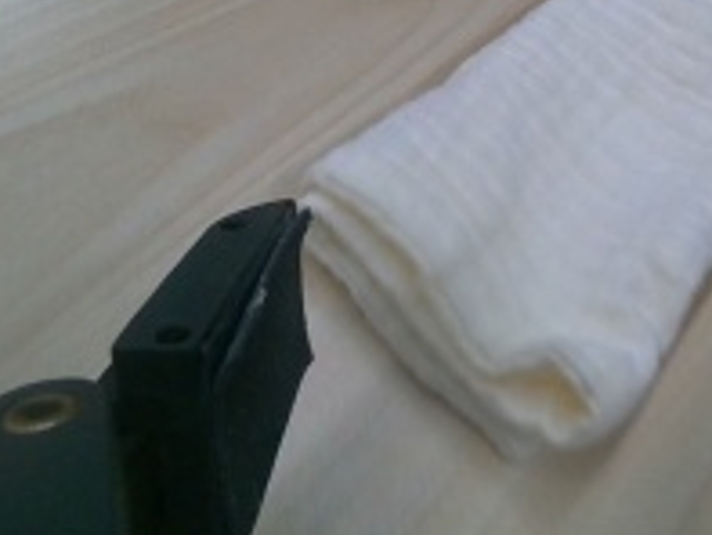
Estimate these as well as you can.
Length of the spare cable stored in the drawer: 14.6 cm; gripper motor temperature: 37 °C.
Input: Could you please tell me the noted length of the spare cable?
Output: The spare cable's noted length is 14.6 cm.
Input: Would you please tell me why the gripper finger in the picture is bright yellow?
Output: The gripper finger is actually black or very dark, not bright yellow.
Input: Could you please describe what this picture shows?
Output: A folded white cloth lies on a pale wood-grain surface, with a dark gripper finger reaching in from the lower left.
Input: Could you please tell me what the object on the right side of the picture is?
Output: A folded white cloth
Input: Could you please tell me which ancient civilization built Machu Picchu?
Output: Machu Picchu was built by the Inca civilization.
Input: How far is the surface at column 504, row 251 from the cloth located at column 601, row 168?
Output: roughly 38 mm
